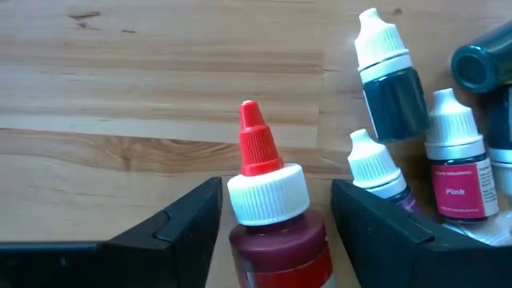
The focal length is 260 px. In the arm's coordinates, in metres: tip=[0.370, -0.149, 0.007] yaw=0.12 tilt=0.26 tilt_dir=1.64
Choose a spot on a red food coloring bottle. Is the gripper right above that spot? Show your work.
Red food coloring bottle: pixel (272, 233)
Where the gripper would land: (281, 191)
Error right in the picture: about -0.005 m
Error up in the picture: about -0.008 m
Picture right, in the arm's axes = (cos(yaw), sin(yaw)) = (cos(0.12), sin(0.12)) = (0.993, 0.120)
Picture up, in the arm's axes = (-sin(yaw), cos(yaw)) = (-0.120, 0.993)
Move = error right * picture right + error up * picture up = -0.005 * (0.993, 0.120) + (-0.008) * (-0.120, 0.993) = (-0.004, -0.009) m
New position = tip + move = (0.370, -0.149) + (-0.004, -0.009) = (0.366, -0.158) m
Distance to move = sqrt((-0.004)^2 + (-0.009)^2) = 0.010 m
Lined up (within 0.02 m)? 0.010 < 0.02, so yes
